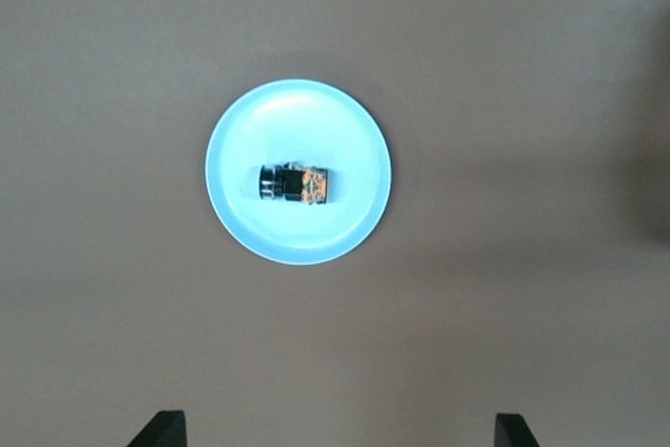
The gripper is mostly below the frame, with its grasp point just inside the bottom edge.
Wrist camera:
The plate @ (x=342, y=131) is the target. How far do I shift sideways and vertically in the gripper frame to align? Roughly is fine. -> Left: 2 cm; up: 14 cm
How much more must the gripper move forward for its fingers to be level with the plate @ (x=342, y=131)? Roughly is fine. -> 38 cm
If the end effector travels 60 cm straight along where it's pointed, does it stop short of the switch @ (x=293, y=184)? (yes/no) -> No
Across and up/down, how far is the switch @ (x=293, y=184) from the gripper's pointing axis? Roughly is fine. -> Left: 7 cm; up: 9 cm
